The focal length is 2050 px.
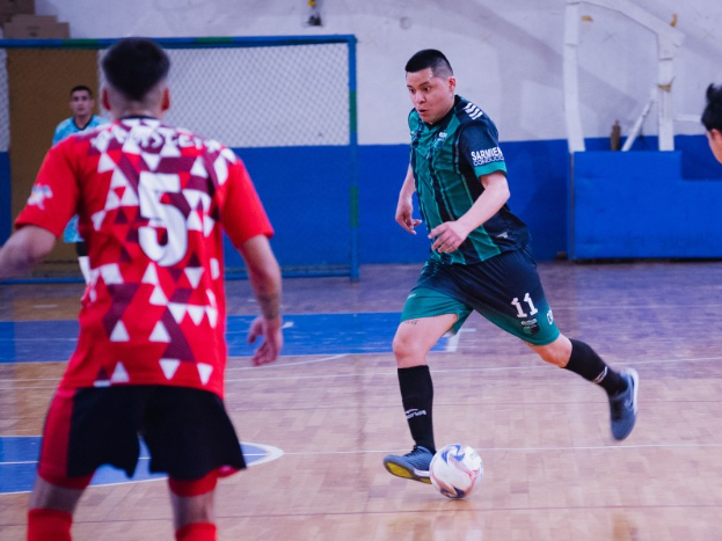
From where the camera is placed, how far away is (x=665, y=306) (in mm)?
21208

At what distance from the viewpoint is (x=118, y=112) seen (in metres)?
5.82

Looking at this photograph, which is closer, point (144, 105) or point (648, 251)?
point (144, 105)

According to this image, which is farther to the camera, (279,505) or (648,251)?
(648,251)

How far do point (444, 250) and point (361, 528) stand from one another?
123 cm

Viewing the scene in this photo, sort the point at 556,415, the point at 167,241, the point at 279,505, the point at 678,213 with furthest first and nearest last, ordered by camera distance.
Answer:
the point at 678,213, the point at 556,415, the point at 279,505, the point at 167,241

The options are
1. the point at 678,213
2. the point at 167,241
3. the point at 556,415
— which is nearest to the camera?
the point at 167,241

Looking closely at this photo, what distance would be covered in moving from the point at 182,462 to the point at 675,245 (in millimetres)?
23860

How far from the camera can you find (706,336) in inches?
694

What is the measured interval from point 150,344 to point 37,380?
9947 millimetres

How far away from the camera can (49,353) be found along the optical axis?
17.5 metres

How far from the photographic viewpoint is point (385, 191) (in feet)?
101

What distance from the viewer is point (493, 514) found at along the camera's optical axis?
894 cm

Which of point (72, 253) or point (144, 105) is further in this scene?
point (72, 253)

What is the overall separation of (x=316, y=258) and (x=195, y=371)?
24.7 metres

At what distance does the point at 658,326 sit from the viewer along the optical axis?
1886cm

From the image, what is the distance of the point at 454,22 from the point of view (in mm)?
30111

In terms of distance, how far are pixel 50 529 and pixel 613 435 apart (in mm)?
5550

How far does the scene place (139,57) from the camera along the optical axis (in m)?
5.71

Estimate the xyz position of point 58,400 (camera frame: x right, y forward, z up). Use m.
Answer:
(-0.84, 5.68, -0.36)

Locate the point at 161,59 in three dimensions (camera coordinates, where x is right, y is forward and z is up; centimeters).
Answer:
(-56, 579, 60)

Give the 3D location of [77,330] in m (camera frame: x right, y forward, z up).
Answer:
(-2.80, 20.26, -0.60)

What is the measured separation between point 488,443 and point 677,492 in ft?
6.69
